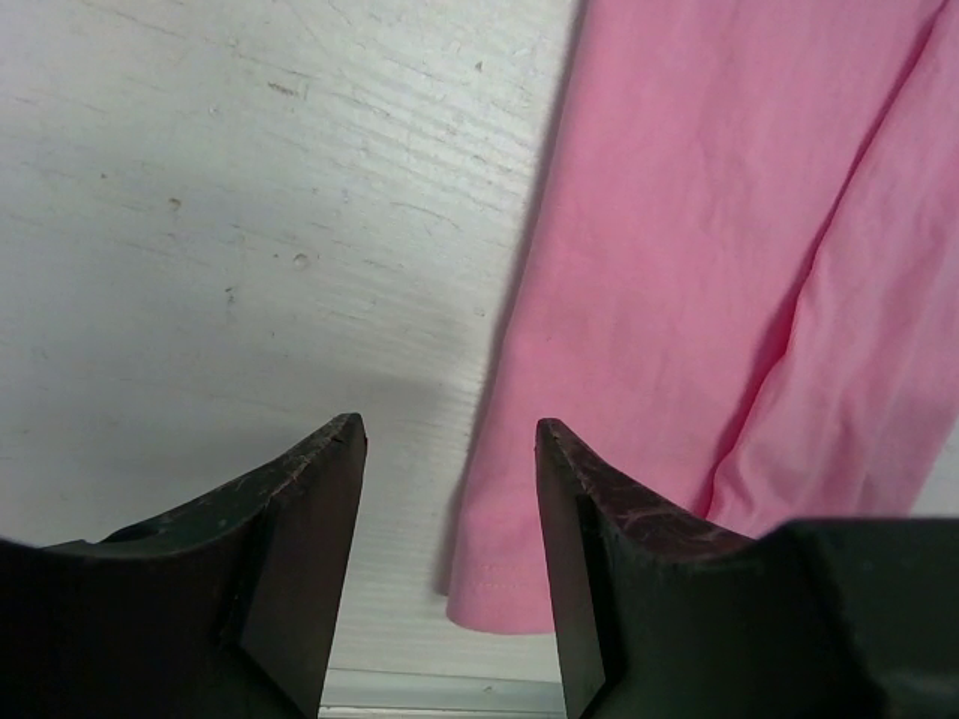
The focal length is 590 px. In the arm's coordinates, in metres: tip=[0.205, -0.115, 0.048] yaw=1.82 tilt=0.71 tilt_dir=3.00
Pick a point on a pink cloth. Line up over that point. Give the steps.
Pink cloth: at (737, 310)
Where the gripper would land: (415, 392)
Error right in the picture ~ 0.113 m
Error up in the picture ~ 0.021 m
Picture right, in the arm's axes = (cos(yaw), sin(yaw)) = (cos(1.82), sin(1.82)) = (-0.247, 0.969)
Picture up, in the arm's axes = (-sin(yaw), cos(yaw)) = (-0.969, -0.247)
Move = error right * picture right + error up * picture up = 0.113 * (-0.247, 0.969) + 0.021 * (-0.969, -0.247) = (-0.048, 0.104) m
Goal = tip + move = (0.205, -0.115) + (-0.048, 0.104) = (0.157, -0.011) m
Length of the move = sqrt((-0.048)**2 + 0.104**2) = 0.115 m
Already lined up (within 0.02 m)? 0.115 >= 0.02, so no
